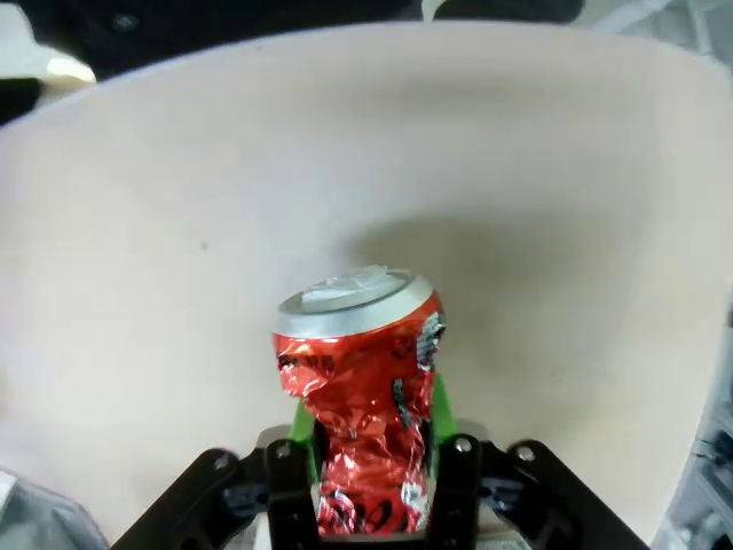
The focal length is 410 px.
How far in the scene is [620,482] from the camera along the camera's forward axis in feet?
0.741

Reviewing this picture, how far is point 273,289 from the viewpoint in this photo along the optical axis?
0.680ft

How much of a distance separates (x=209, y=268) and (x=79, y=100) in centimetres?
13.6

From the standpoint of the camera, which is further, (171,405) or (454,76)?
(171,405)

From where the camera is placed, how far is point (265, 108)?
0.185 m

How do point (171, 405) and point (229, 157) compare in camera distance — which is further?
point (171, 405)

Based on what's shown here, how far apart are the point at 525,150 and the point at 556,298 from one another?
0.251 feet

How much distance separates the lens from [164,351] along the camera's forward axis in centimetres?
22.1

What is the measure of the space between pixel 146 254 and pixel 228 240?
53mm

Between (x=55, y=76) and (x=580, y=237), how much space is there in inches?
12.70

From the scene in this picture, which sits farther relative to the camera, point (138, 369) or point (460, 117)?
point (138, 369)

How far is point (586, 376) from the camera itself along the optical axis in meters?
0.208

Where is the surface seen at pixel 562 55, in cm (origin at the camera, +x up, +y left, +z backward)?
(11.4, -9.8, -16.9)

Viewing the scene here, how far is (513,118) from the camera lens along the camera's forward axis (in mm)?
179

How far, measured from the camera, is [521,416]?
0.216m

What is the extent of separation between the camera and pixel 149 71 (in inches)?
7.18

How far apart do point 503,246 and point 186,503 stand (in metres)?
0.172

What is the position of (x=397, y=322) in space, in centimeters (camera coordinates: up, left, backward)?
(-1.1, -0.8, -11.3)

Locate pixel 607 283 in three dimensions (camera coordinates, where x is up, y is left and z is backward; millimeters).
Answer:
(0, -128, -195)

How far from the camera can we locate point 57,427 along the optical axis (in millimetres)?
248

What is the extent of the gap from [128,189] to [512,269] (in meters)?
0.209
